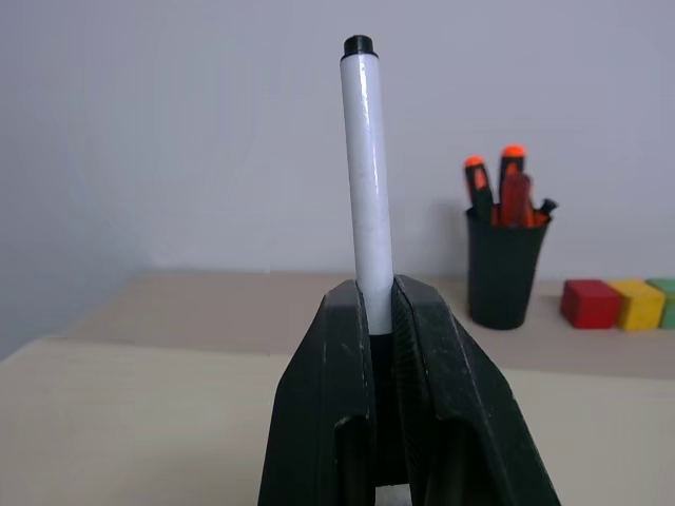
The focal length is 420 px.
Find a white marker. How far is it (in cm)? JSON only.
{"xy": [365, 179], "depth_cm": 9.4}
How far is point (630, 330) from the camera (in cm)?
42.6
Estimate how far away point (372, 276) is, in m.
0.092
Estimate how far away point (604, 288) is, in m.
0.439
